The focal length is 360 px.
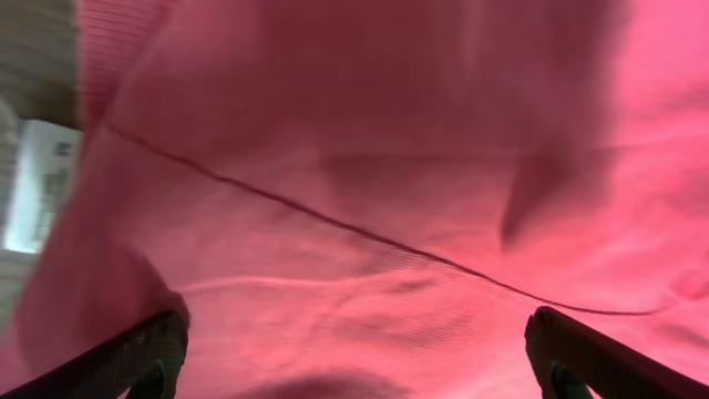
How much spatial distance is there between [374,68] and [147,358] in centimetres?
8.4

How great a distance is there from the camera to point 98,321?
93 millimetres

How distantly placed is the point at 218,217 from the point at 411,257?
0.194ft

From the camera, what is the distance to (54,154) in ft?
0.248

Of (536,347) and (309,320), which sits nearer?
(536,347)

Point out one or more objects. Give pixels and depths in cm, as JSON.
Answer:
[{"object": "white label", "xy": [33, 183], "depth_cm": 7.6}]

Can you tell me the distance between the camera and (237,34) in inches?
3.01

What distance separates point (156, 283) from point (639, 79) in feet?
0.509

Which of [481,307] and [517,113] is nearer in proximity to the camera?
[517,113]

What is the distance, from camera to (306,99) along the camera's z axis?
0.086 m

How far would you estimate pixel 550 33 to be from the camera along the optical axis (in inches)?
3.86

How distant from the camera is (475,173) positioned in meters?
0.109

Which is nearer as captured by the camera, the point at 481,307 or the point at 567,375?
the point at 567,375

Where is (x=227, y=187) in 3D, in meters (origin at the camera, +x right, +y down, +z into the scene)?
(-0.032, -0.003, 0.089)

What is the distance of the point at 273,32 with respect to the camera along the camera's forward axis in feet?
0.257

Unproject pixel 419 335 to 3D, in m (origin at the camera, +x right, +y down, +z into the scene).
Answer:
(0.022, 0.049, 0.130)

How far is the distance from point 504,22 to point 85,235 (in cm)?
11.6

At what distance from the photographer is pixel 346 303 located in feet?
0.375
